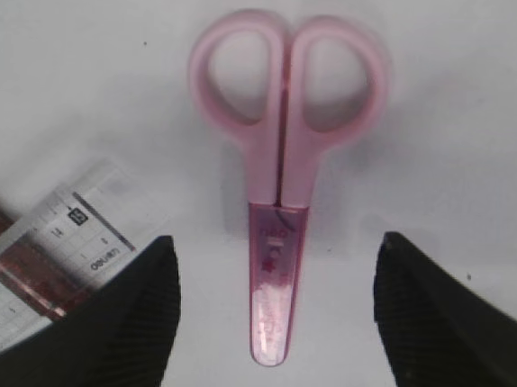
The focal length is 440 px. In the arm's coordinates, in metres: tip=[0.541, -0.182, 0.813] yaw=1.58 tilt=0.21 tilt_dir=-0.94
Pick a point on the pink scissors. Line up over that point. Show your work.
Pink scissors: at (281, 148)
Going straight down, the gripper lands at: (281, 211)
Gap right in the picture: about -0.002 m
Gap up in the picture: about 0.019 m
Picture right, in the arm's axes = (cos(yaw), sin(yaw)) = (cos(1.58), sin(1.58)) = (-0.009, 1.000)
Picture up, in the arm's axes = (-sin(yaw), cos(yaw)) = (-1.000, -0.009)
Move = gap right * picture right + gap up * picture up = -0.002 * (-0.009, 1.000) + 0.019 * (-1.000, -0.009) = (-0.019, -0.002) m
New position = tip + move = (0.541, -0.182) + (-0.019, -0.002) = (0.522, -0.184) m
Length of the move = sqrt((-0.019)^2 + (-0.002)^2) = 0.019 m
Lined up to begin with (within 0.02 m)? 0.019 < 0.02, so yes
